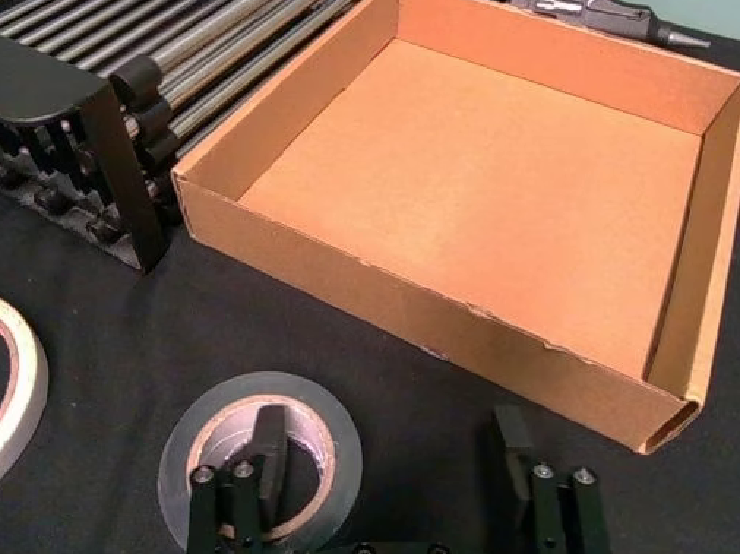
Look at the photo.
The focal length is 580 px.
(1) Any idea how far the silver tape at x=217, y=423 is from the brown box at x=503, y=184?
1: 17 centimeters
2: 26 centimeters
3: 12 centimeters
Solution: 1
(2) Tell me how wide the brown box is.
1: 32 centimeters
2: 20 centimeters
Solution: 2
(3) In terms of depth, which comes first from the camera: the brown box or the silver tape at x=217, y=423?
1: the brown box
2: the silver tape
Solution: 2
